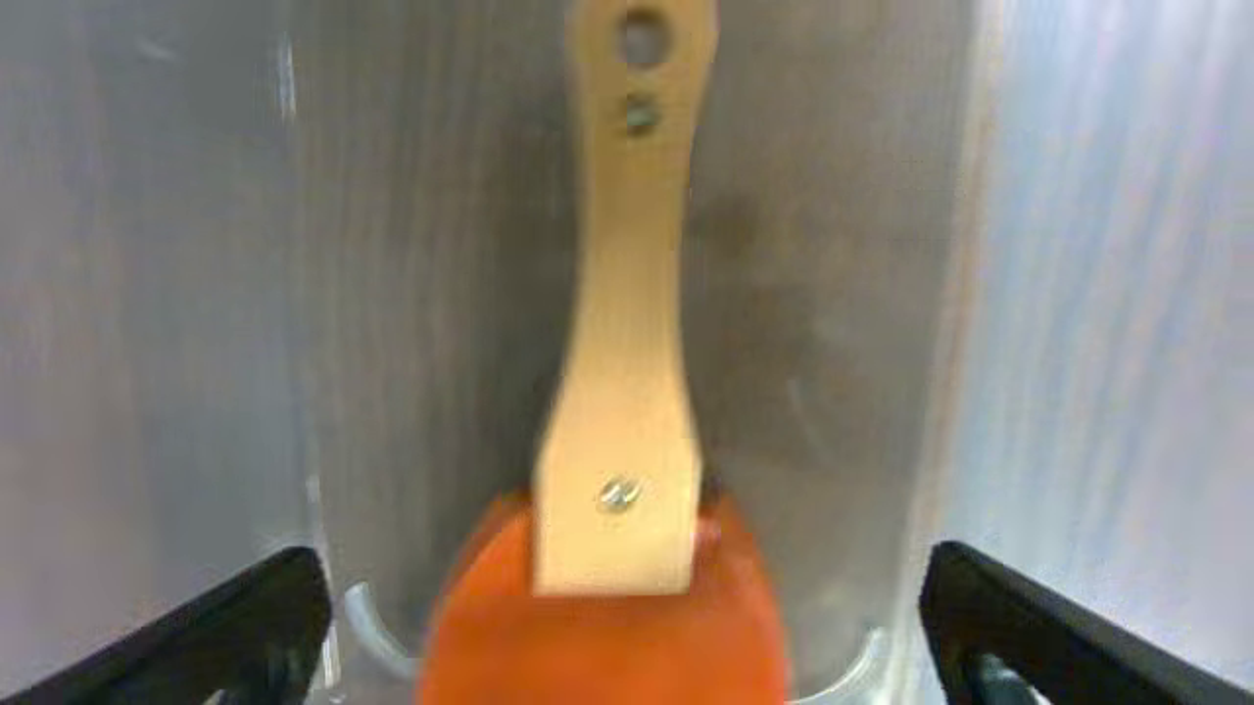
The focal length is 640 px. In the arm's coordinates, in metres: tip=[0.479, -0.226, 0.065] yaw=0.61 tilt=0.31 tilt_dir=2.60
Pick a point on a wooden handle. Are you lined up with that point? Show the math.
Wooden handle: at (620, 451)
Going straight down, the gripper lands at: (654, 463)
Gap right in the picture ≈ -0.007 m
Gap up in the picture ≈ 0.002 m
Picture right, in the arm's axes = (cos(yaw), sin(yaw)) = (cos(0.61), sin(0.61)) = (0.820, 0.573)
Picture up, in the arm's axes = (-sin(yaw), cos(yaw)) = (-0.573, 0.820)
Move = gap right · picture right + gap up · picture up = -0.007 · (0.820, 0.573) + 0.002 · (-0.573, 0.820) = (-0.007, -0.002) m
Goal = tip + move = (0.479, -0.226) + (-0.007, -0.002) = (0.472, -0.228) m
Length of the move = √((-0.007)² + (-0.002)²) = 0.007 m
Lined up (within 0.02 m)? 0.007 < 0.02, so yes
